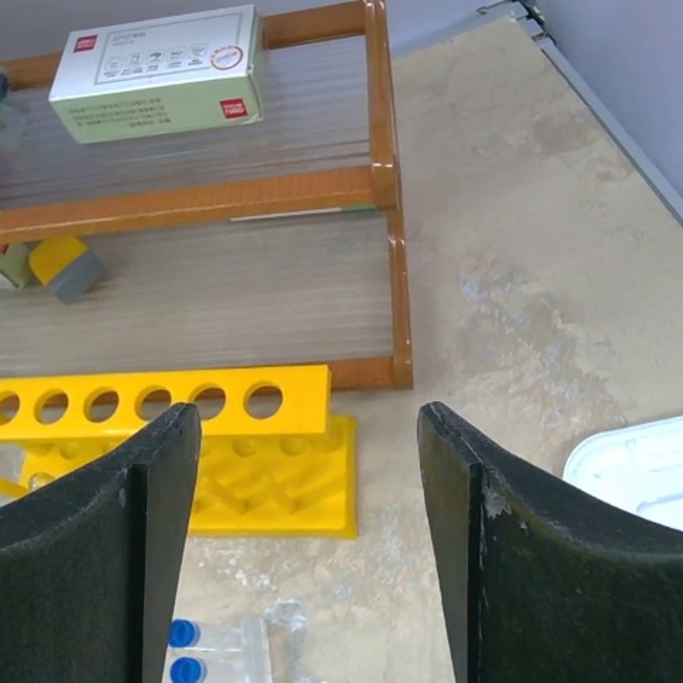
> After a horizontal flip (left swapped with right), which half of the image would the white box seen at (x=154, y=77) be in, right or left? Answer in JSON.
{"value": "right"}
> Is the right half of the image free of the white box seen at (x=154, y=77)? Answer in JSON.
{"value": "yes"}
